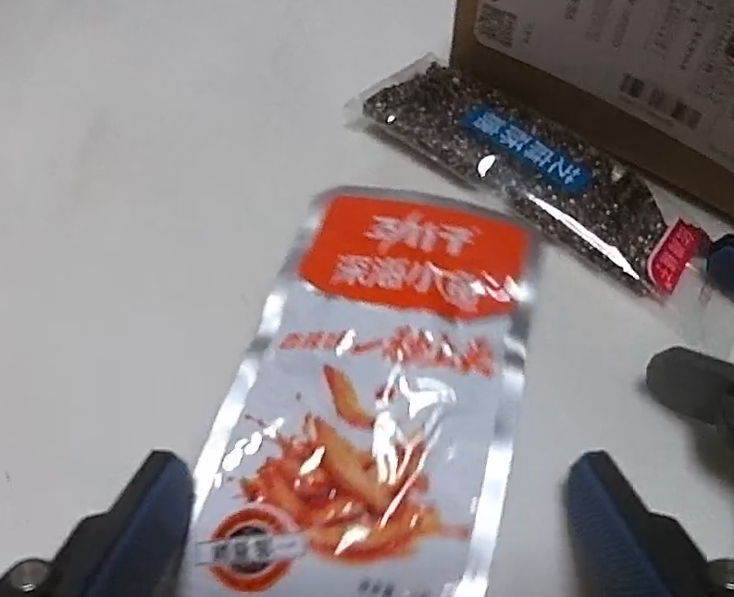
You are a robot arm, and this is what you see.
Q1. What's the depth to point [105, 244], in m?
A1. ~0.166m

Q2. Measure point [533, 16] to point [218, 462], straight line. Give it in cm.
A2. ~16.3cm

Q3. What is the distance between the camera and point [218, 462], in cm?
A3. ~12.4cm

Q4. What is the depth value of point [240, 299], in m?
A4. ~0.154m

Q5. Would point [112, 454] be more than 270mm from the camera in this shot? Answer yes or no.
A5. no

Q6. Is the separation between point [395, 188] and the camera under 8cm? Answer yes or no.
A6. no

